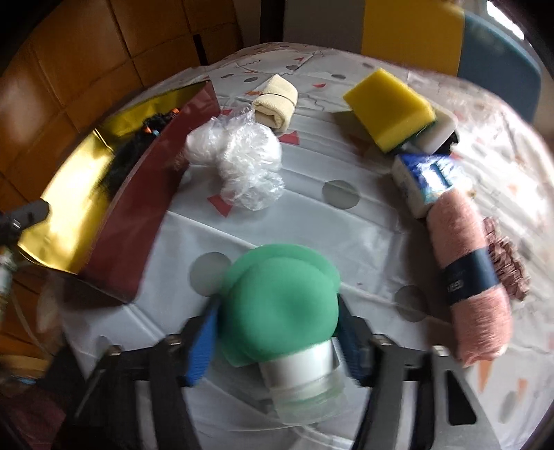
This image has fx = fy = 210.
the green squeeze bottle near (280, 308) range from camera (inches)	3.4
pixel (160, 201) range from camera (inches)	6.0
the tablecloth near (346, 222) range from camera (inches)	5.7
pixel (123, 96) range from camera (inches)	24.3
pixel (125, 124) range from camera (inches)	10.5
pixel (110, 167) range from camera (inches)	6.3
